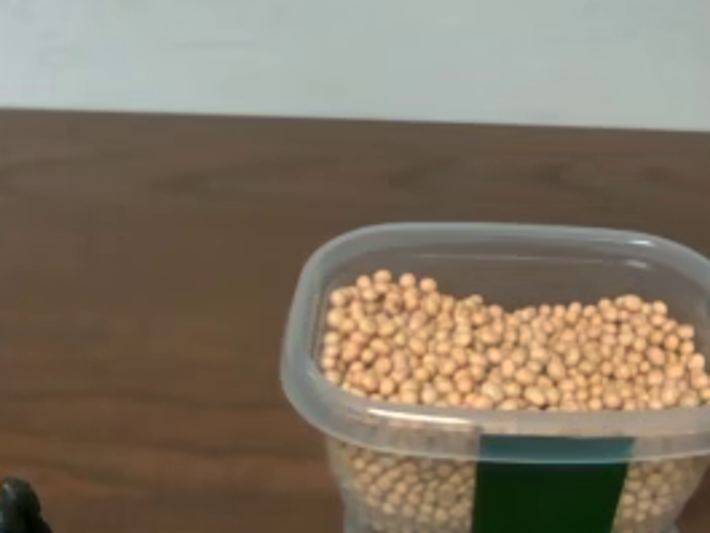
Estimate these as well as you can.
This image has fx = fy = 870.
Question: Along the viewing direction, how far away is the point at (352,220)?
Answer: It's 50.0 centimetres away.

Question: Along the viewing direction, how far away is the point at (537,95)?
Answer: It's 60.2 centimetres away.

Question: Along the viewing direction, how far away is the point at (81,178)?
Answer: It's 54.9 centimetres away.

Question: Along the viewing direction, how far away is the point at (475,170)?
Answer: It's 55.7 centimetres away.

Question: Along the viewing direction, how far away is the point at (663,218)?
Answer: It's 49.8 centimetres away.

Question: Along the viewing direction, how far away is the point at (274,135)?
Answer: It's 60.2 centimetres away.

